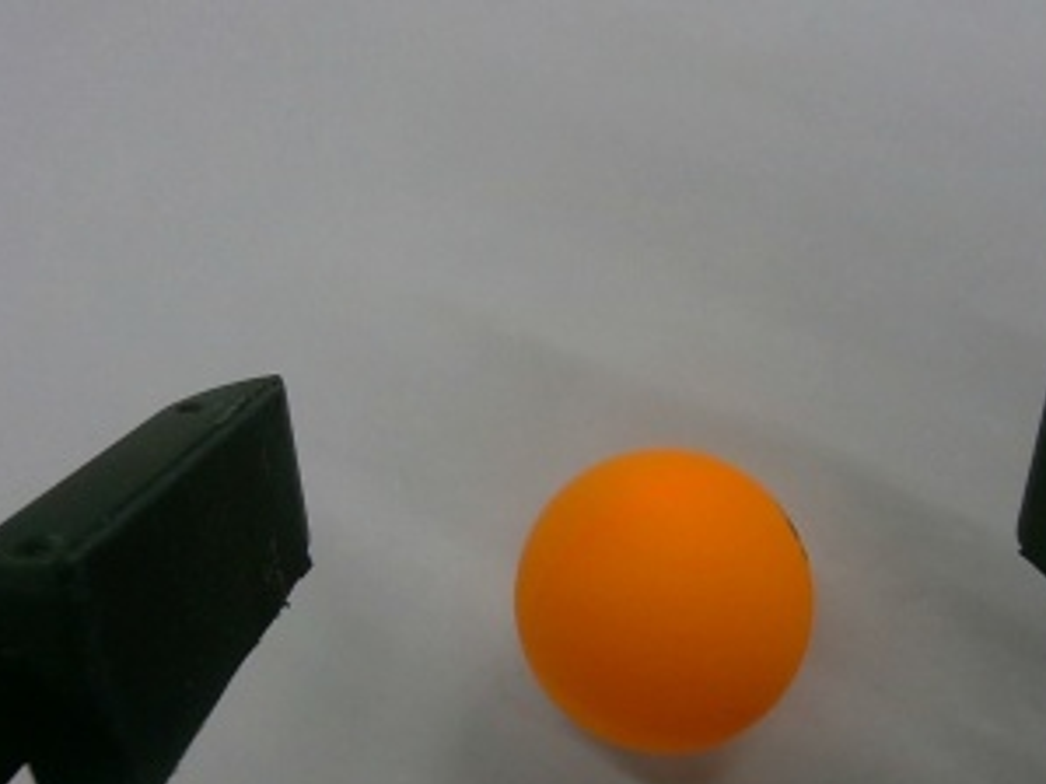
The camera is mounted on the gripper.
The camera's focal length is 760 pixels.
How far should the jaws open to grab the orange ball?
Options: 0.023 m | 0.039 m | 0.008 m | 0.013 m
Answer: 0.039 m
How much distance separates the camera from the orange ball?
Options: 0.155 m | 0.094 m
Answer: 0.094 m
